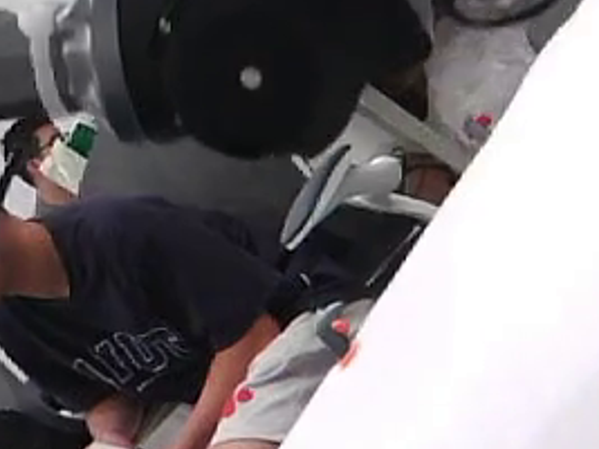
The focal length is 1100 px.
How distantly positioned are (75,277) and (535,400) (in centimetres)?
142.7

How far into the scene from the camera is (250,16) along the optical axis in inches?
10.61

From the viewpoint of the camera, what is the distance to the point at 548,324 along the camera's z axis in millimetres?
502

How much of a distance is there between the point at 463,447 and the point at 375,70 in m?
0.281

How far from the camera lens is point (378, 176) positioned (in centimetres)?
184.9

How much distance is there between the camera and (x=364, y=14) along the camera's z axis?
0.861ft

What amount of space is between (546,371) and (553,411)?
0.101 ft

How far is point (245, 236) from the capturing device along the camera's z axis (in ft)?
6.294

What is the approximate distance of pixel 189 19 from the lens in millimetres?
275

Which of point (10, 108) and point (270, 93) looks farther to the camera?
point (10, 108)

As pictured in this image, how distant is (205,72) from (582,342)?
249 mm

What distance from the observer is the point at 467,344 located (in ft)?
1.878

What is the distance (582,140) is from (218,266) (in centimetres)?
126.5

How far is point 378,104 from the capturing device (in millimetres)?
2328

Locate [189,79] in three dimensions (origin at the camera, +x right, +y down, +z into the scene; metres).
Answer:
(-0.028, -0.037, 0.282)

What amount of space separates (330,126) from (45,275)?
61.91 inches

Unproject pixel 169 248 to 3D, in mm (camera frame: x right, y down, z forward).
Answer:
(-216, 39, 1808)

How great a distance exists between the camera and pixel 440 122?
94.43 inches

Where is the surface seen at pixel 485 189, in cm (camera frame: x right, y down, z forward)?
(11.8, -2.2, 69.7)
